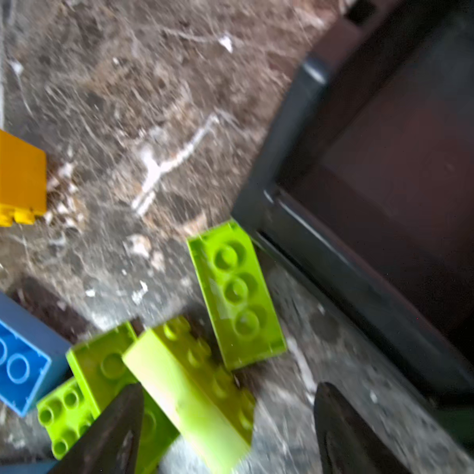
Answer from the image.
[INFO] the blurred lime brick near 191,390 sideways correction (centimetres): 1.4 to the left
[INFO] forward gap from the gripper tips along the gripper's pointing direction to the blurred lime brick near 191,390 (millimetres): 15
